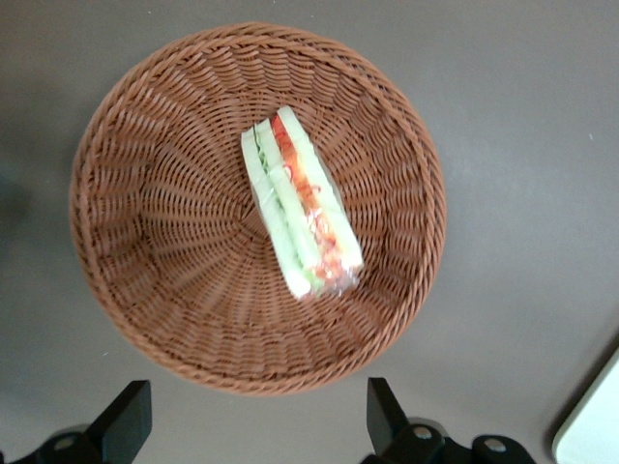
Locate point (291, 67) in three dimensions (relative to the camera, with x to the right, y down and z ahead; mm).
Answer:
(-15, -128, 282)

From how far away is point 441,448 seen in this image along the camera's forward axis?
3.81 inches

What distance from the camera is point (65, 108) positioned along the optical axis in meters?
0.320

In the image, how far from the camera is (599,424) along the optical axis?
0.398 m

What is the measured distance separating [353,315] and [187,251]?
160 millimetres

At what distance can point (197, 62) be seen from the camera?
27.3cm

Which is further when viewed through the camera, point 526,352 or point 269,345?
point 526,352

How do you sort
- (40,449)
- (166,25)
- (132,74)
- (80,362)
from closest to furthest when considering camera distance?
(40,449) < (132,74) < (166,25) < (80,362)

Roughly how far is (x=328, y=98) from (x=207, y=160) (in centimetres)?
11.3

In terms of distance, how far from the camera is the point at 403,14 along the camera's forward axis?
1.023 feet

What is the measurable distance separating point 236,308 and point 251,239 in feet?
0.228

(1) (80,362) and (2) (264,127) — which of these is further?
(1) (80,362)

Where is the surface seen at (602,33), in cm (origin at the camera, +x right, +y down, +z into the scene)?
(24.6, -17.3, 31.9)

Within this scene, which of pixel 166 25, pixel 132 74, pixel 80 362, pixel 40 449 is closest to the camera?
pixel 40 449

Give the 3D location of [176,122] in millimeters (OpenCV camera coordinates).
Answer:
(-113, -96, 311)

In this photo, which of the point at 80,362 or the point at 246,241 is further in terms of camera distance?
the point at 80,362

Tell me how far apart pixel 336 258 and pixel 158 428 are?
30.4cm

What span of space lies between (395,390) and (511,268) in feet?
0.554

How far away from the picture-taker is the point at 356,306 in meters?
0.341

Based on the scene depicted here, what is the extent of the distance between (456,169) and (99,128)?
0.295 metres

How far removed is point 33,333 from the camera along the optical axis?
0.362 m

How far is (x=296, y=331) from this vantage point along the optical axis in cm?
35.3

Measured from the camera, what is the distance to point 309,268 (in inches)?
8.80
